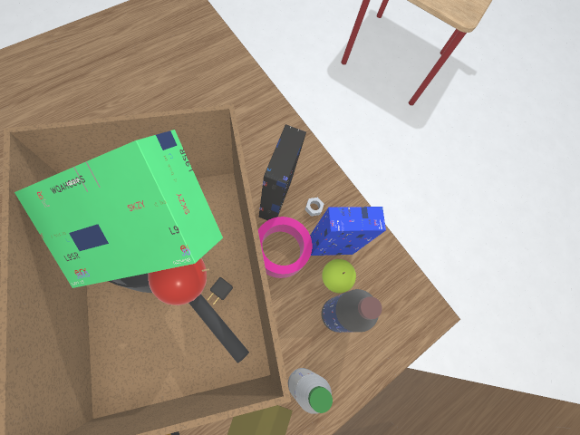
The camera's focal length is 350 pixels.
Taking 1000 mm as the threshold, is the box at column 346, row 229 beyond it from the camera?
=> No
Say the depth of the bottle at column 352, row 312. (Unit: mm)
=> About 507 mm
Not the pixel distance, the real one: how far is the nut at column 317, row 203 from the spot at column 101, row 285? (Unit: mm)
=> About 425 mm
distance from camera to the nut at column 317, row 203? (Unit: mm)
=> About 710 mm
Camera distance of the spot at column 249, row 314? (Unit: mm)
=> About 632 mm
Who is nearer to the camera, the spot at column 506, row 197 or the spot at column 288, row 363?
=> The spot at column 288, row 363
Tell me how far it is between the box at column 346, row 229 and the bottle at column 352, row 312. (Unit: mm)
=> About 119 mm
